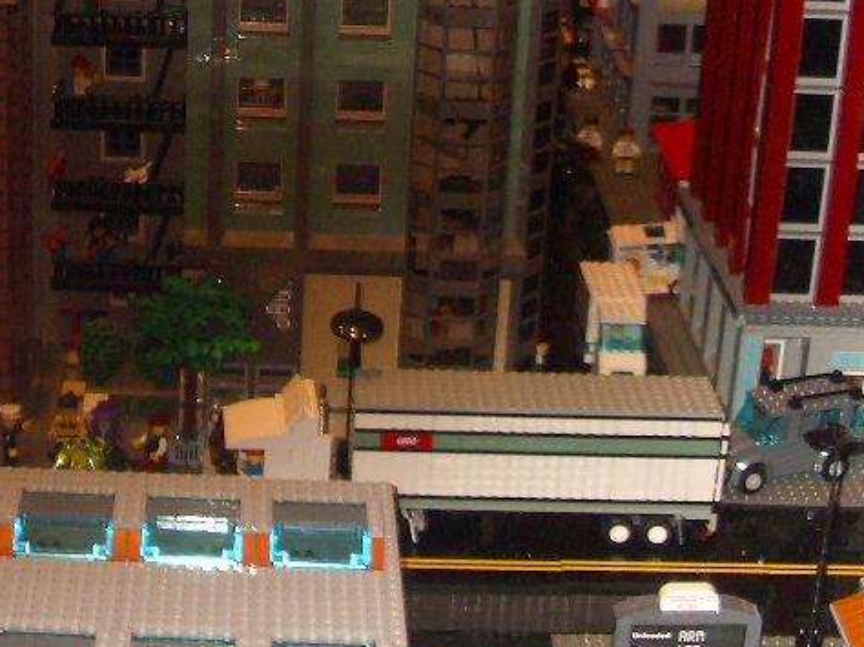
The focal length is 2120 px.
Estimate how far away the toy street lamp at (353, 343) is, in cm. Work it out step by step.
Endpoints: (349, 306), (349, 479)
Actual size ≈ 11.2 cm
Size in pixels = 479 − 306 = 173 px
Depth = focal length × actual size ÷ size in pixels = 2120 × 11.2 ÷ 173 = 137.2 cm
